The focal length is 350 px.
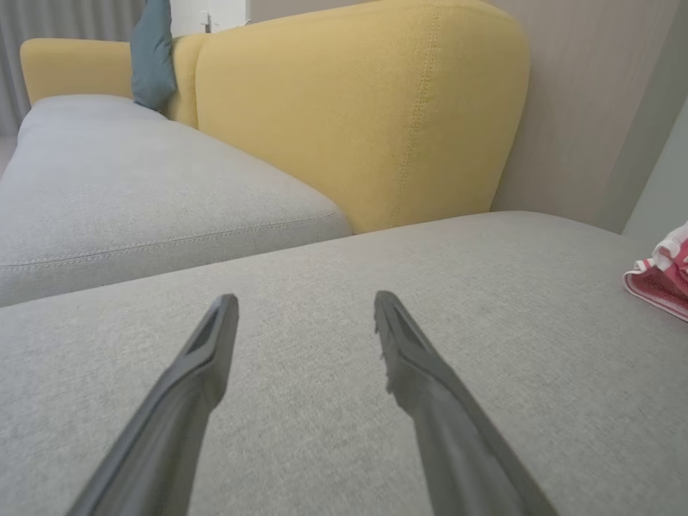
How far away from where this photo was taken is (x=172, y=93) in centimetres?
146.4

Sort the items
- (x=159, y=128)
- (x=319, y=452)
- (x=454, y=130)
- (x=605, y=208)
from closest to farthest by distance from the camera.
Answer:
(x=319, y=452), (x=454, y=130), (x=605, y=208), (x=159, y=128)

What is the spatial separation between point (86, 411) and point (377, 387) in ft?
0.50

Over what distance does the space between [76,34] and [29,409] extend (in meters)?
3.61

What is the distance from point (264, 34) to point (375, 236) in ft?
2.47

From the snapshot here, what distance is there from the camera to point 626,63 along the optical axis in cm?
59.6

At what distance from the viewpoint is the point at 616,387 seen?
0.735 ft

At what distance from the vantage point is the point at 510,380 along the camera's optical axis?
215 mm

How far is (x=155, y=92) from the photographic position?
1493 millimetres

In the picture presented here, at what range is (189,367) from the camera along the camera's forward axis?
0.235 ft

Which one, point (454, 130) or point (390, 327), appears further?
point (454, 130)

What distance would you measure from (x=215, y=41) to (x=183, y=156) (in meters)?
0.69

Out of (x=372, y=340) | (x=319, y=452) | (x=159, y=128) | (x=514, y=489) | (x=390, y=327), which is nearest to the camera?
(x=514, y=489)

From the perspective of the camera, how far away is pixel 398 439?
16.8 cm

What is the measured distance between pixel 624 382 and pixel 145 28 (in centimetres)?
194.5

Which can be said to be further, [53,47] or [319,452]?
[53,47]

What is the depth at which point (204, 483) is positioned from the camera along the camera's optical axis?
13.4cm

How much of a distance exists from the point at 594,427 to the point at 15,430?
294 mm

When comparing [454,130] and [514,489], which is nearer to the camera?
[514,489]

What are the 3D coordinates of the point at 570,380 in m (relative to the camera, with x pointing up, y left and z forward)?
(-0.075, -0.138, 0.223)

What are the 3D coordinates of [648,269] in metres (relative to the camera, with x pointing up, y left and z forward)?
(-0.011, -0.264, 0.325)

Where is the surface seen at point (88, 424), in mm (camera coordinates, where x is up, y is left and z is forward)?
(-80, 122, 149)

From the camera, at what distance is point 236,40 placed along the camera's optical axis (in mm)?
1014
